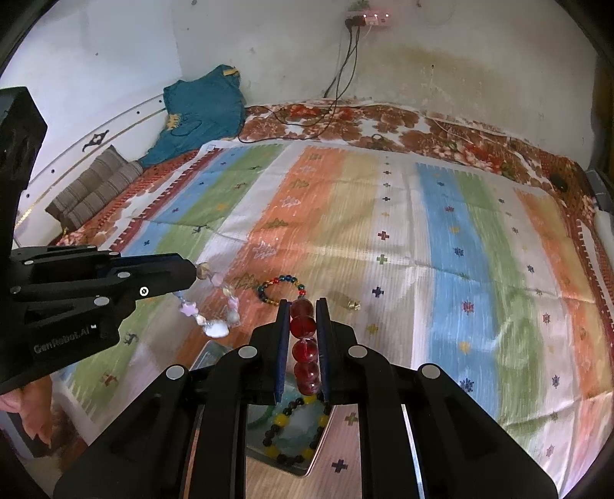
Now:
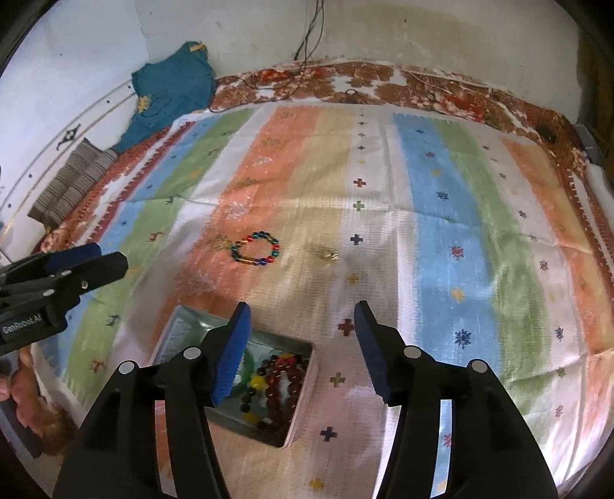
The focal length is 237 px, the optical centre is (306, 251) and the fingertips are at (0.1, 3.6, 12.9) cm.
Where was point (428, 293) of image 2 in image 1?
[438, 346]
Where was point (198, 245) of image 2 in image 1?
[225, 280]
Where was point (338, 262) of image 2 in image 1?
[360, 313]
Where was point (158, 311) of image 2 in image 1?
[181, 339]
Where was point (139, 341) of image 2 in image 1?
[159, 364]
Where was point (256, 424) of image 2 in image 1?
[276, 457]
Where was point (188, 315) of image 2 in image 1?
[214, 348]
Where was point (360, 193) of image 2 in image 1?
[383, 246]
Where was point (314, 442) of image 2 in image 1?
[326, 473]
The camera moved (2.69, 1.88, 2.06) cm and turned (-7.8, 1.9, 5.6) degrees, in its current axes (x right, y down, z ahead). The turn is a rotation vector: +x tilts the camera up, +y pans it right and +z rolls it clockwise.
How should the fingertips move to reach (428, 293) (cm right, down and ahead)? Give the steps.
Same point in image 1: (438, 346)
Lens distortion: too large to triangulate
Depth ~ 24.7 cm
Right of the camera ~ 14.2 cm
Down from the camera ~ 5.0 cm
From the fingertips = (right, down, depth) - fingertips = (14.2, 5.0, 24.7) - (0.1, 3.6, 12.9) = (14.1, 1.4, 11.8) cm
Would the fingertips close on that exact spot? no
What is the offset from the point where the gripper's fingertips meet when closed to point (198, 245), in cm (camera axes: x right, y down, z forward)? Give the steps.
Same point in image 1: (225, 280)
Lens distortion: too large to triangulate
Depth ~ 32.4 cm
Right of the camera ~ -15.9 cm
Down from the camera ~ -0.8 cm
From the fingertips = (right, down, depth) - fingertips = (-15.9, -0.8, 32.4) - (0.1, 3.6, 12.9) = (-16.0, -4.4, 19.5) cm
Would the fingertips close on that exact spot? no
